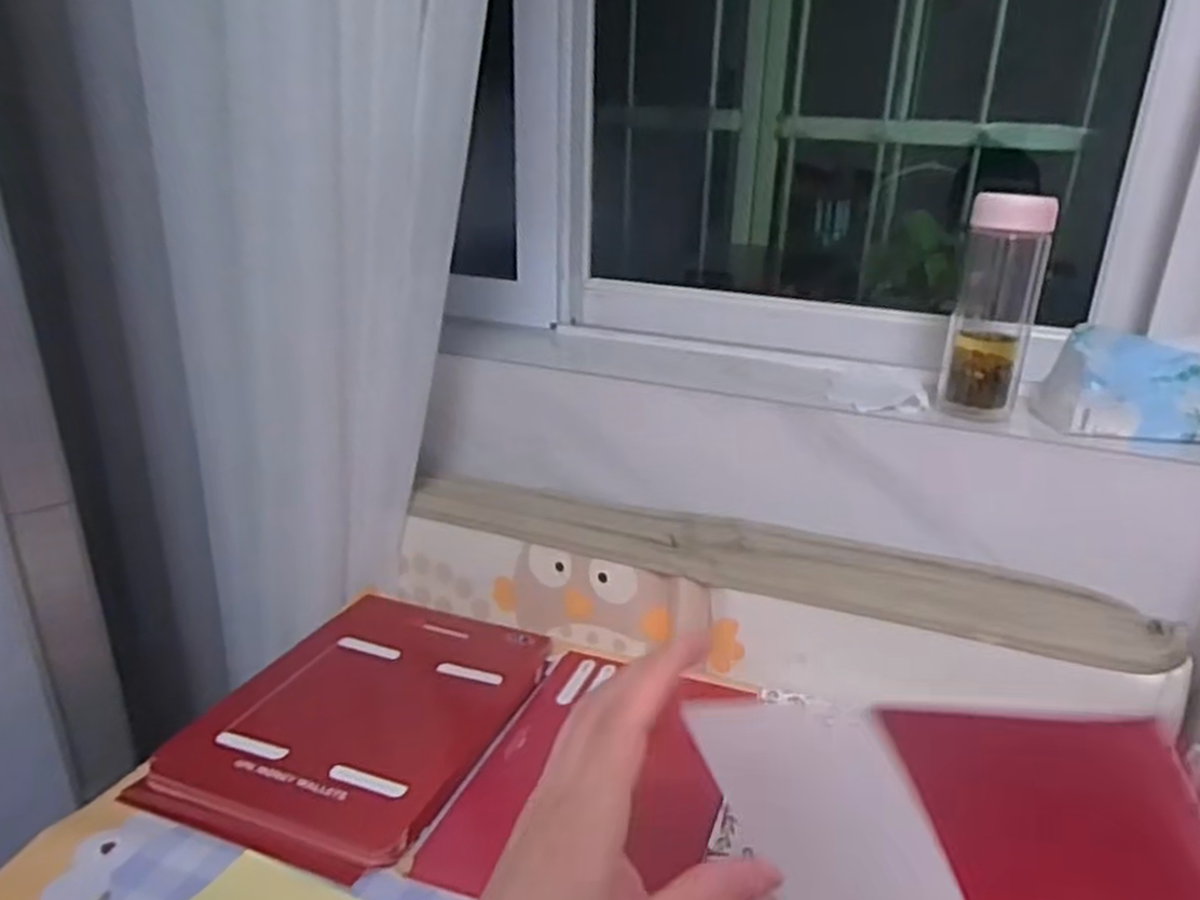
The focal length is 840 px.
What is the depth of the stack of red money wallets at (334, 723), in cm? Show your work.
Edges: (123, 799), (545, 642)
True size ≈ 34.8 cm
Apparent size = √((545 − 123)² + (799 − 642)²) = 450 px
Distance = focal length × true size ÷ apparent size = 840 × 34.8 ÷ 450 = 65.0 cm
